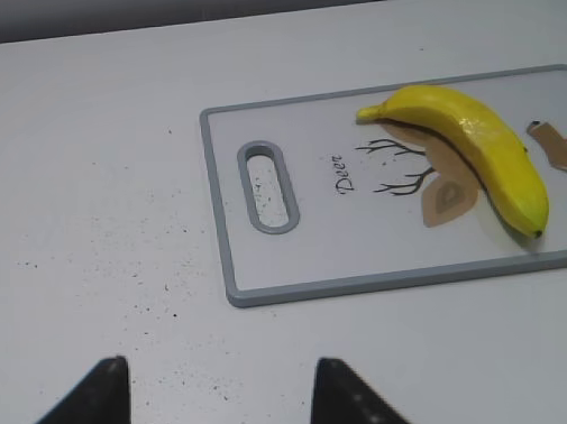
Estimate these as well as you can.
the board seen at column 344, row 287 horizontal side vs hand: Right
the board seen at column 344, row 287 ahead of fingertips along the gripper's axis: 25.5 centimeters
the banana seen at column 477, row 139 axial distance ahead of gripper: 34.7 centimeters
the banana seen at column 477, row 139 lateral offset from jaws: Right 20.9 centimeters
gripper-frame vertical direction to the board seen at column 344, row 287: Down
